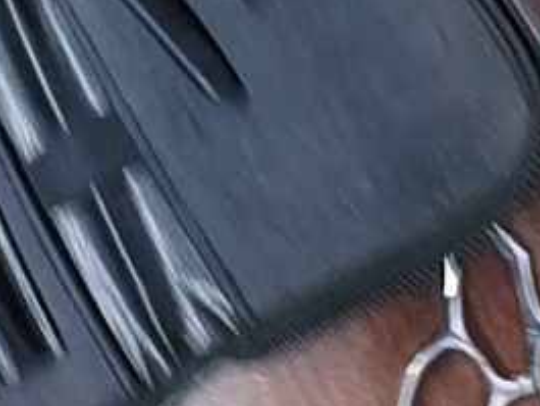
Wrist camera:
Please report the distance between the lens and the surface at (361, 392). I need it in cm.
16.3
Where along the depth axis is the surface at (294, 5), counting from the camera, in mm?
154
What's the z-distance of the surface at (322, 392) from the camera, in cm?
16.4
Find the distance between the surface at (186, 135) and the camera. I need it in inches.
6.1
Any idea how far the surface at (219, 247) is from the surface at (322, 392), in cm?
4.4
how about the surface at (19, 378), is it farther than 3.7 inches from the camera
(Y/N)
Y.
